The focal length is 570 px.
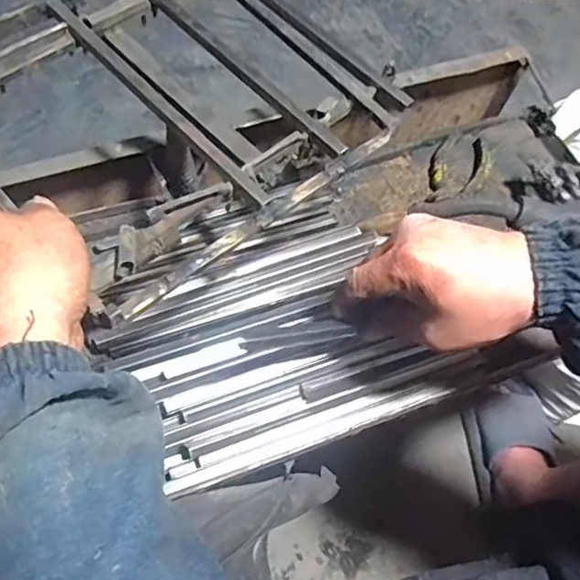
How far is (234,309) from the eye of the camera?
480 mm

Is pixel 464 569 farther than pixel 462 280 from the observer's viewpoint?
Yes

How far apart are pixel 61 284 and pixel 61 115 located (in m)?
0.898

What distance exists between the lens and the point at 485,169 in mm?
596

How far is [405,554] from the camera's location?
78.2 centimetres

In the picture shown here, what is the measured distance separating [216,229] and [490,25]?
1075 millimetres

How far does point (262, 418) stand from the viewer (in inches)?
17.08

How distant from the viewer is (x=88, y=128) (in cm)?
107.2

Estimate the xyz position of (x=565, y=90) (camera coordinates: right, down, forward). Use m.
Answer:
(0.586, -0.423, 1.333)

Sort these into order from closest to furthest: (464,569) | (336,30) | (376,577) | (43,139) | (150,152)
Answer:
(150,152), (464,569), (376,577), (43,139), (336,30)

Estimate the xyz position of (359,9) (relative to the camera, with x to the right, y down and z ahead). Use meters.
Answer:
(0.145, -0.601, 1.314)

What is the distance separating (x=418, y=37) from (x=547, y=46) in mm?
284

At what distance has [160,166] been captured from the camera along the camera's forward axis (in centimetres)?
51.5

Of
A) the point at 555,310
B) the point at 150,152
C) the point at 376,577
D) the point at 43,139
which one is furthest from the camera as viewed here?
the point at 43,139

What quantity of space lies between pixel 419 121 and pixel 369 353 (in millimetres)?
347

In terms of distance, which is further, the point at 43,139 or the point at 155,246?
the point at 43,139

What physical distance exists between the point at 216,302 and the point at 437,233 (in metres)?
0.196

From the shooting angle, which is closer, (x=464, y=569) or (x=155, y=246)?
(x=155, y=246)

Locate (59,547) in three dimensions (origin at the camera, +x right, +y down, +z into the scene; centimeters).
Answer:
(-8.9, 10.0, 20.8)

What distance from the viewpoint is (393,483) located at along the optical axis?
2.710 feet

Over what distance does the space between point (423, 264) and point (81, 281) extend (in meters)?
0.193

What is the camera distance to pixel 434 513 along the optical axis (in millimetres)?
809

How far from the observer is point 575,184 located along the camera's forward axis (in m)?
0.565
